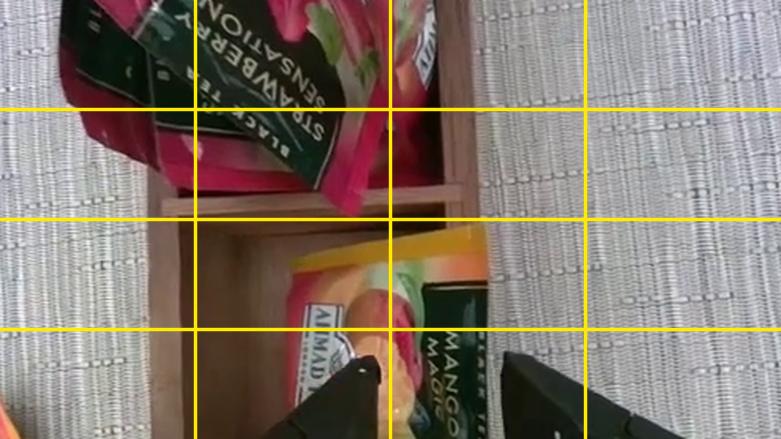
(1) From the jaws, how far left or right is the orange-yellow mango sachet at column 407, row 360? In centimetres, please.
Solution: left by 0.6
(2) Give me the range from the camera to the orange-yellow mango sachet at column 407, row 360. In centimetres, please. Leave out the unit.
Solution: 11.2
